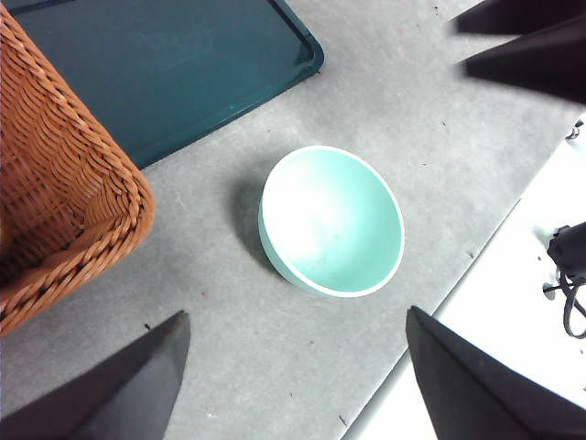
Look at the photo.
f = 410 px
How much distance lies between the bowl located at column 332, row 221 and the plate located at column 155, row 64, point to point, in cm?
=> 20.2 centimeters.
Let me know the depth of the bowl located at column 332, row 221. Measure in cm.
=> 37.6 centimeters.
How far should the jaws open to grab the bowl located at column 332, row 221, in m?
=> 0.120 meters.
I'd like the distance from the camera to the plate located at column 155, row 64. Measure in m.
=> 0.351 meters.
